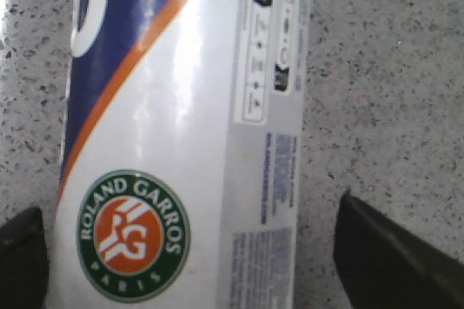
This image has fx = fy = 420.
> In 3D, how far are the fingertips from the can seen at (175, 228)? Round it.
4 cm
